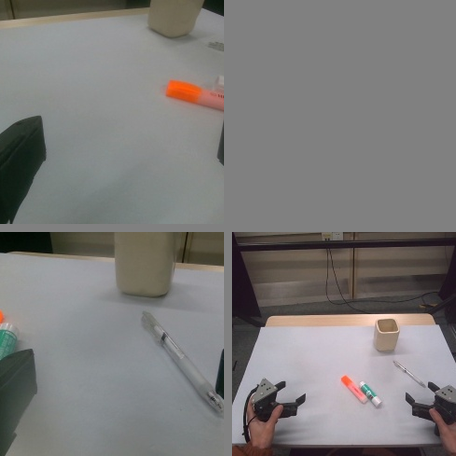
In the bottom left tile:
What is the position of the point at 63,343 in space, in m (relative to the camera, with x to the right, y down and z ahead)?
(-0.055, -0.001, 0.226)

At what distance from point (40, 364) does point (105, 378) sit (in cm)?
7.0

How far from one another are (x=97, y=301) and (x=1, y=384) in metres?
0.249

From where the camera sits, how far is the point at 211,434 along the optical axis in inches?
5.41

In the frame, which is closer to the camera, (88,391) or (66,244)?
(88,391)

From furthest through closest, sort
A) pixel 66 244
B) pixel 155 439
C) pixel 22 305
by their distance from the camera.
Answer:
1. pixel 66 244
2. pixel 22 305
3. pixel 155 439

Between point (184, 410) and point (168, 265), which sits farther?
point (168, 265)

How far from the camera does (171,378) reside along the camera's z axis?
17.8cm

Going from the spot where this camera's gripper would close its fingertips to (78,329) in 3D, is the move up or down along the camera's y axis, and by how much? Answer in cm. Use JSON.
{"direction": "up", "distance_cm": 2.4}

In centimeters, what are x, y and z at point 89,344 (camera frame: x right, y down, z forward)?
(-2.5, 0.0, 22.2)

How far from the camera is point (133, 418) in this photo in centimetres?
15.0

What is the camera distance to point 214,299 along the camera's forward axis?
0.287m

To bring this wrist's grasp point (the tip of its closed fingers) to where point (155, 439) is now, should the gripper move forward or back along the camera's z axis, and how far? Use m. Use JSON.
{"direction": "forward", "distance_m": 0.024}

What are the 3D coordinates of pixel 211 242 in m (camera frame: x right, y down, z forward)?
(0.632, -0.646, 1.295)

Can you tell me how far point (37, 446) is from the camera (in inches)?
5.39

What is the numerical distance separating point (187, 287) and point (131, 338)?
0.163m

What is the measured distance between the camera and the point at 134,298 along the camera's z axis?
303mm

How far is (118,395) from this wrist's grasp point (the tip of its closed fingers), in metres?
0.065

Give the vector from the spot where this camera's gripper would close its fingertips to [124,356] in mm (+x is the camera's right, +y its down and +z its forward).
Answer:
(6, 6, 91)

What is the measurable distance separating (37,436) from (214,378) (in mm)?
149

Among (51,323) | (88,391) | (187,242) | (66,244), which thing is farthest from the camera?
(66,244)

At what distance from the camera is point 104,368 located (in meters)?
0.192

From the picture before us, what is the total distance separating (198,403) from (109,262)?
0.370m

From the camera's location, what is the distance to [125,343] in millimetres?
220

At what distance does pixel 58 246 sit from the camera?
5.393 feet

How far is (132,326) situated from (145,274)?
3.45 inches

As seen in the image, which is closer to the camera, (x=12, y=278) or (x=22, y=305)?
(x=22, y=305)
